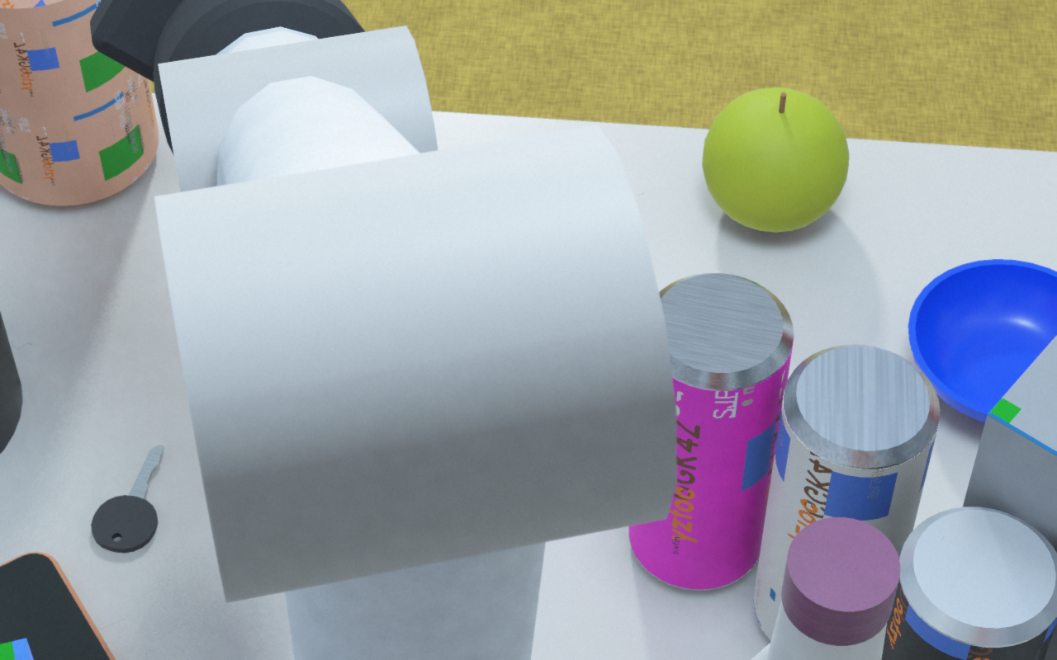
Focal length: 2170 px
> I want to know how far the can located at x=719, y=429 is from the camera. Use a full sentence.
The image puts the can located at x=719, y=429 at a depth of 76.0 centimetres.
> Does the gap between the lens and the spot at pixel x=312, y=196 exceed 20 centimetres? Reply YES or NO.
YES
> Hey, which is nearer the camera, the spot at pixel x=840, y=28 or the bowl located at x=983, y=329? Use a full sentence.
Of the spot at pixel x=840, y=28 and the bowl located at x=983, y=329, nearest the camera position is the bowl located at x=983, y=329.
